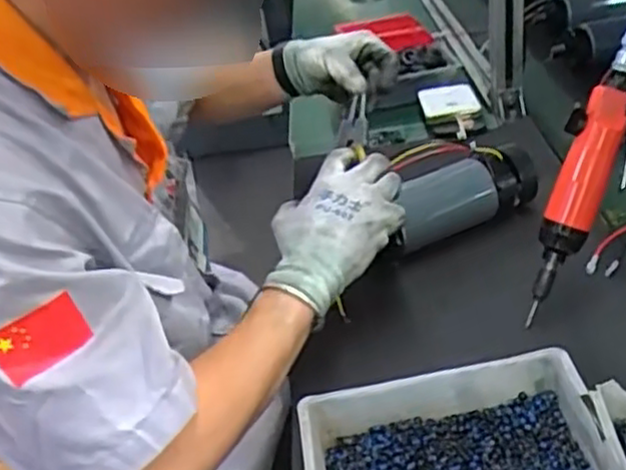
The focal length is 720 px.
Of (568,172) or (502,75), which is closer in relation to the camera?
(568,172)

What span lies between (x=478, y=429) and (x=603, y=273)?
0.821 ft

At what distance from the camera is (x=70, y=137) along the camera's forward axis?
57.1cm

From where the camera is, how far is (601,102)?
59.3 cm

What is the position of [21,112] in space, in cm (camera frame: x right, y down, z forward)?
(-21.1, -8.8, 54.7)

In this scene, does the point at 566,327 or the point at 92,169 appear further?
the point at 566,327

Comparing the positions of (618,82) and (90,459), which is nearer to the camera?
(90,459)

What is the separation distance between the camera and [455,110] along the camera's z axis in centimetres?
104.1

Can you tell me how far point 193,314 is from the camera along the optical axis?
681mm

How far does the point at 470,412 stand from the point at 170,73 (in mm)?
397

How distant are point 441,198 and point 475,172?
0.050 m

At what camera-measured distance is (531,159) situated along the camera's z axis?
2.686 ft

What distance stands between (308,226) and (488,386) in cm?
20.7

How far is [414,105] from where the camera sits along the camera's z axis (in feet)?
3.864

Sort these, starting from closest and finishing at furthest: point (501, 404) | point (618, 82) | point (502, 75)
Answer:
1. point (501, 404)
2. point (618, 82)
3. point (502, 75)

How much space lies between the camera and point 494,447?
0.520 metres

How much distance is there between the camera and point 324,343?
0.687m

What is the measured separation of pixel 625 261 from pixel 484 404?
0.841 feet

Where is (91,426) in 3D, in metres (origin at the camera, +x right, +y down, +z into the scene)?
(-0.147, 0.128, 0.490)

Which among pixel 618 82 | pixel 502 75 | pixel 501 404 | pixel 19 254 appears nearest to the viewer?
pixel 19 254

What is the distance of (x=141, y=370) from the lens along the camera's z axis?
0.496 meters

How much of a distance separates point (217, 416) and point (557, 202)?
339 millimetres

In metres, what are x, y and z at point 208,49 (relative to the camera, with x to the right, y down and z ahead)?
(-0.135, -0.242, 0.968)
